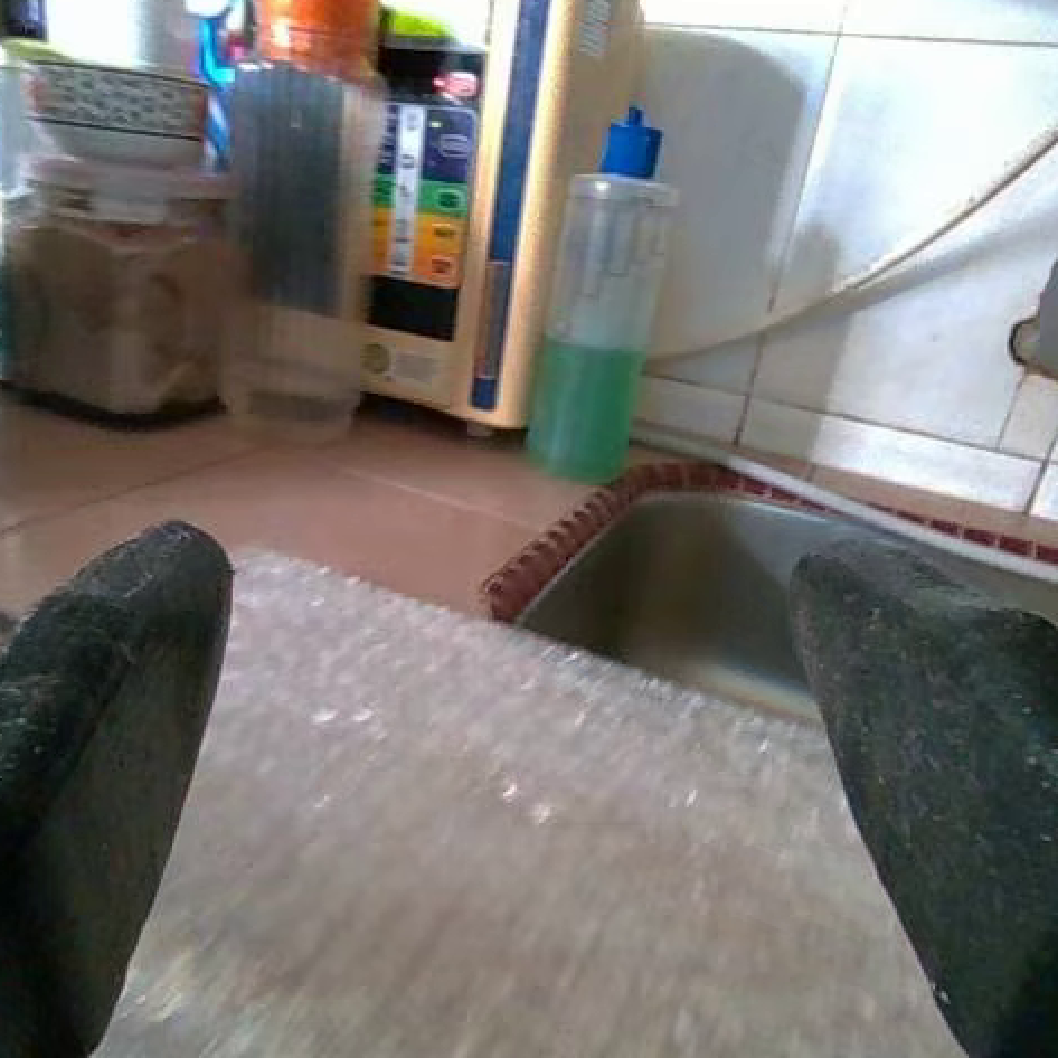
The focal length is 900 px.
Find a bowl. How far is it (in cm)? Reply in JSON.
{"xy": [97, 112], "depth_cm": 48.7}
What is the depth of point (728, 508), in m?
0.60
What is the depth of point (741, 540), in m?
0.60
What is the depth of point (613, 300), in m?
0.51
